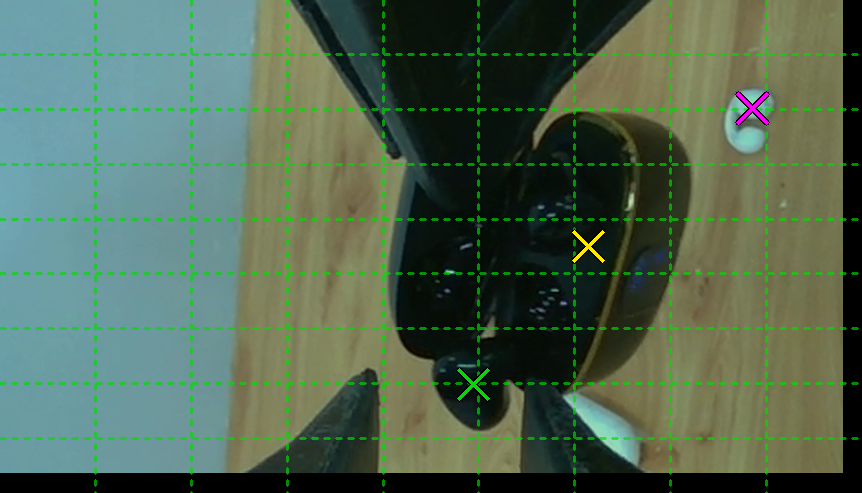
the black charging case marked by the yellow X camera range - 0.14 m
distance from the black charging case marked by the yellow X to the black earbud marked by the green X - 0.03 m
